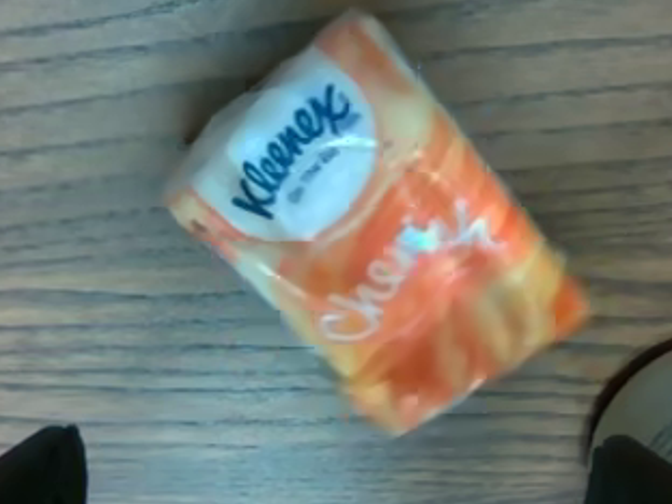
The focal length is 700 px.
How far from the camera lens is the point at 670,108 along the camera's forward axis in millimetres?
149

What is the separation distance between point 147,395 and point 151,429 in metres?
0.010

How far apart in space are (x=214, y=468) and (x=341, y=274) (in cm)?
8.0

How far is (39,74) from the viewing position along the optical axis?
5.58 inches

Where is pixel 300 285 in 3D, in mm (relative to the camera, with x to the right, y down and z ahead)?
(-7, 6, 133)

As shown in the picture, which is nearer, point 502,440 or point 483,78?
point 483,78

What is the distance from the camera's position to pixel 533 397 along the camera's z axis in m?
0.178

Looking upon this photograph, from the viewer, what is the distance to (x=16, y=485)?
0.255 ft

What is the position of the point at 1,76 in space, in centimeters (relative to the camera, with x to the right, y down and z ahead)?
(-6.9, -3.6, 14.2)

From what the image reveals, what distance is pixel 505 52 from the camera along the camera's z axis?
0.143 meters

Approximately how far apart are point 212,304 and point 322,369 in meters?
0.031

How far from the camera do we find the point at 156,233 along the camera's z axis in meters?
0.157

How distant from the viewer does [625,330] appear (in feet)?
0.560

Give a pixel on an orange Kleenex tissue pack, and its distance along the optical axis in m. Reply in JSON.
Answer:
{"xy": [382, 225], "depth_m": 0.128}

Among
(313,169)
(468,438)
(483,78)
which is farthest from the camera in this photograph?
(468,438)

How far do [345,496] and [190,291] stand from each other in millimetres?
71

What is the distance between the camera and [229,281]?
162mm

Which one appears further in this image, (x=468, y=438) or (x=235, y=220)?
(x=468, y=438)
